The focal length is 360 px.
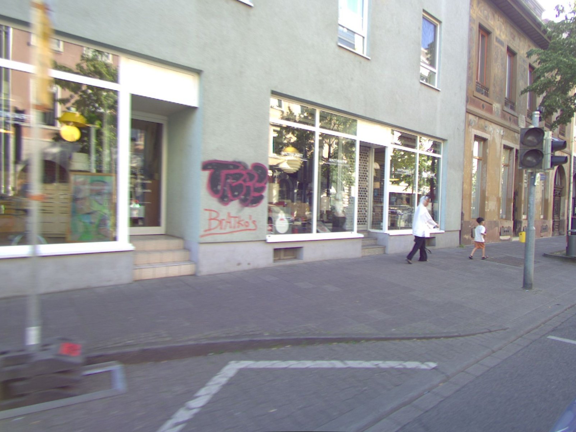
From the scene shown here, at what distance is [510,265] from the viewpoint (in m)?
8.33

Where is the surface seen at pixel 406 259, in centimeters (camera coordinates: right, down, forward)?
(279, 97, 829)

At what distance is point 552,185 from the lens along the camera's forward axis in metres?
17.5

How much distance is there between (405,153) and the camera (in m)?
12.8

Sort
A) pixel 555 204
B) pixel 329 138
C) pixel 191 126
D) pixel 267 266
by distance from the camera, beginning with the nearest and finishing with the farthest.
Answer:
pixel 191 126 → pixel 267 266 → pixel 329 138 → pixel 555 204

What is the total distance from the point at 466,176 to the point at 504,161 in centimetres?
314

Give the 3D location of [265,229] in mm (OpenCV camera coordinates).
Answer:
(-453, 274, 7345)

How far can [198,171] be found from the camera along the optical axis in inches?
241

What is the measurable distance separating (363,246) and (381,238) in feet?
3.24

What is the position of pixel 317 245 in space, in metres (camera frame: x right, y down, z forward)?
(0.64, 0.61, 7.65)

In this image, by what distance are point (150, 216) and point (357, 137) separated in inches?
197

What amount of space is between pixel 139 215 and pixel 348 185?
5.68 m

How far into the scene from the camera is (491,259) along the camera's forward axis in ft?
29.3

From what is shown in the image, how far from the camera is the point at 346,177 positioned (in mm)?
10375

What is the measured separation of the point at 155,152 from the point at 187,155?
5.77ft

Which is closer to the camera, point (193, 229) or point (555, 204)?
point (193, 229)

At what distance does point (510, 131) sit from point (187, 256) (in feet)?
44.6

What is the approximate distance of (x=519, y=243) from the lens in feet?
41.8

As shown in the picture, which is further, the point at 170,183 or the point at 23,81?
the point at 170,183

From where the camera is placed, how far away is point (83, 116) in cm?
522

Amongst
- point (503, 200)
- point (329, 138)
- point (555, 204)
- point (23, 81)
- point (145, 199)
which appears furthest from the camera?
point (555, 204)

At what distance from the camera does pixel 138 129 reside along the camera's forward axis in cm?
887

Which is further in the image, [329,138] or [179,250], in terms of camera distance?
[329,138]
